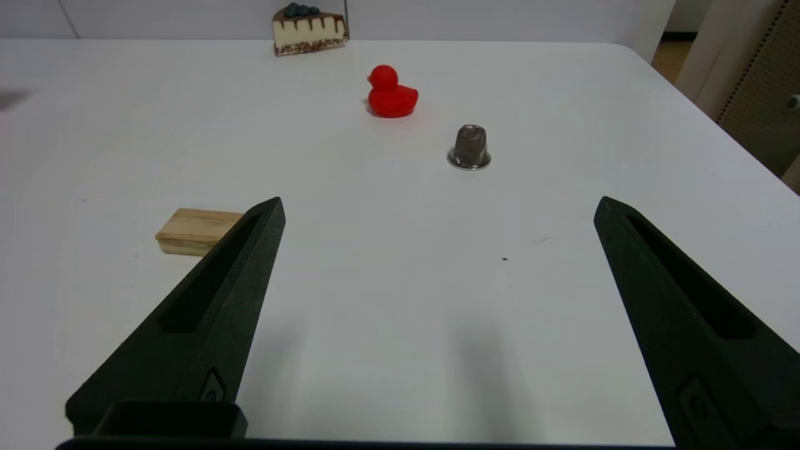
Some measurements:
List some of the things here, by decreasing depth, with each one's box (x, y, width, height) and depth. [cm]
- cake slice: [273, 2, 75, 54], 52.3 cm
- red rubber duck: [368, 65, 51, 53], 39.3 cm
- silver coffee capsule: [447, 124, 44, 47], 32.9 cm
- wooden block: [156, 208, 87, 48], 25.8 cm

